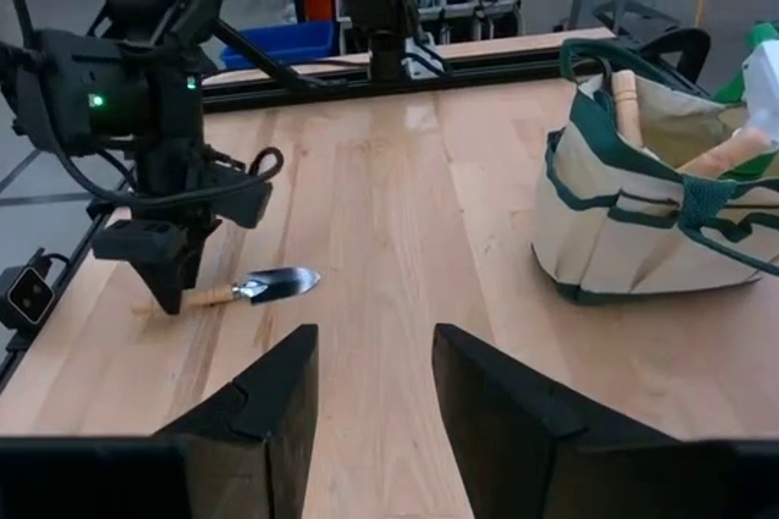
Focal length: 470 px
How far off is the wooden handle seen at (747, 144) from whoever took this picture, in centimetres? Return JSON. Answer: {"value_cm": 27.9}
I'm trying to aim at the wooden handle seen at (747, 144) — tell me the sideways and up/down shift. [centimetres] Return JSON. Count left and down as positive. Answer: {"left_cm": -24.4, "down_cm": -2.4}
